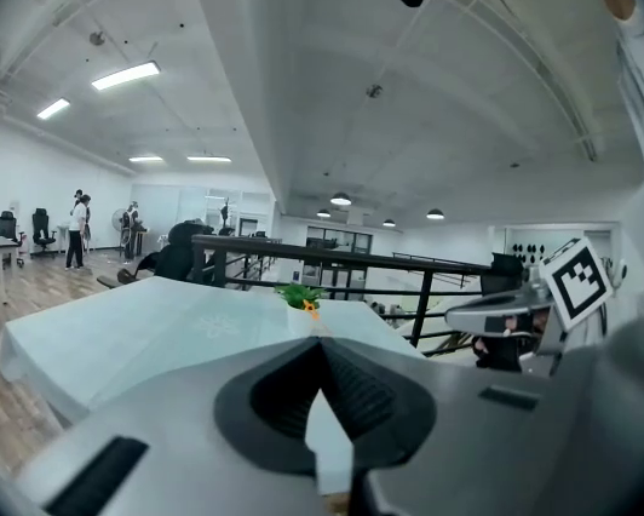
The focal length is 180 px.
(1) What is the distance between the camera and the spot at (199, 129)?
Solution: 3.242 m
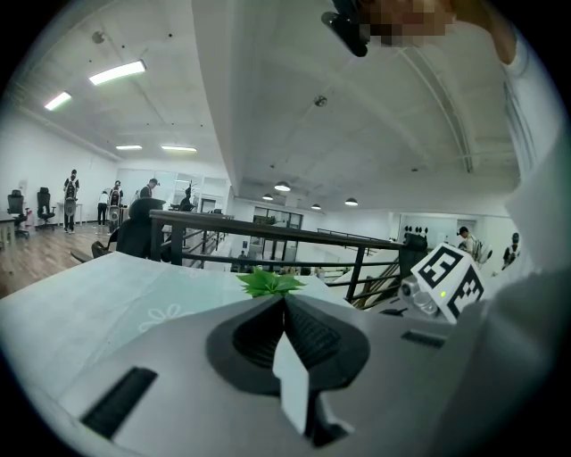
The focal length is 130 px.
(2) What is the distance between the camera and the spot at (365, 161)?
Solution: 3.879 m
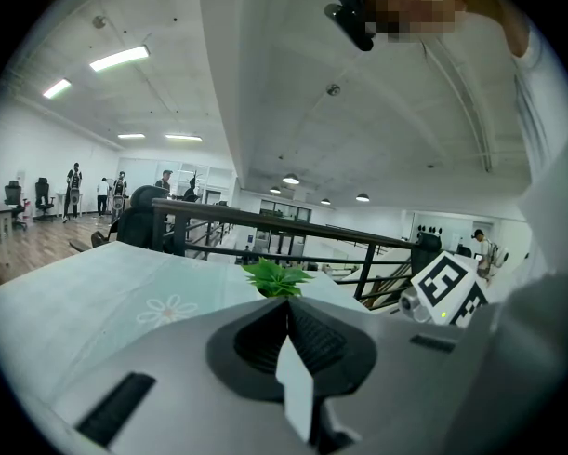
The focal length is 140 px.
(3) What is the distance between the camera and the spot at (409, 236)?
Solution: 4.847 m
